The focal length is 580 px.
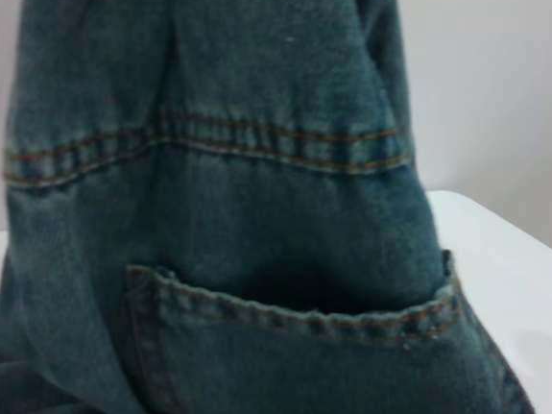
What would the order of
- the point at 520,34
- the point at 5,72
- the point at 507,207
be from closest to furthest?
1. the point at 5,72
2. the point at 520,34
3. the point at 507,207

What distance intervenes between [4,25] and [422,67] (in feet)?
0.97

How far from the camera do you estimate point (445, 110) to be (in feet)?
1.62

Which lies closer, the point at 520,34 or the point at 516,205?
the point at 520,34

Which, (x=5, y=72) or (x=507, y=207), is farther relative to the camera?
(x=507, y=207)

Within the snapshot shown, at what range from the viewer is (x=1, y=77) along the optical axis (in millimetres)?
319

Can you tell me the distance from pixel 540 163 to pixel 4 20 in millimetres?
501

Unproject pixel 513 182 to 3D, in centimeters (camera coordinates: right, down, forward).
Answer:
(23.8, -2.5, 59.5)

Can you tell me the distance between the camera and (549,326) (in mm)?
389

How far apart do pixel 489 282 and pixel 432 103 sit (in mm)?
153

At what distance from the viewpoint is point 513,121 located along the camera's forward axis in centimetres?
53.8

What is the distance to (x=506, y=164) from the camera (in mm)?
573

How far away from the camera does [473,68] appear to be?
0.48 meters

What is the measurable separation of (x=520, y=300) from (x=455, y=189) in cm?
17.5

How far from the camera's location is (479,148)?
0.54 m

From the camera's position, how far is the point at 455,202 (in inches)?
21.20

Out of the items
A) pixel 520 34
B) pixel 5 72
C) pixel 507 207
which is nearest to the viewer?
pixel 5 72

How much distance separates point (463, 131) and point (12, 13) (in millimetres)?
372

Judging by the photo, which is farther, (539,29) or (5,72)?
(539,29)

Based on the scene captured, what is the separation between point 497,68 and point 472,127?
0.182 ft

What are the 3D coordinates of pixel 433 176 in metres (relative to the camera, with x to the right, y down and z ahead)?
(0.145, -0.028, 0.542)

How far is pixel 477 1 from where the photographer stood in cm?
43.3

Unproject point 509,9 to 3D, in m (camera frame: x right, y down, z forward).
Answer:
(0.177, -0.151, 0.452)
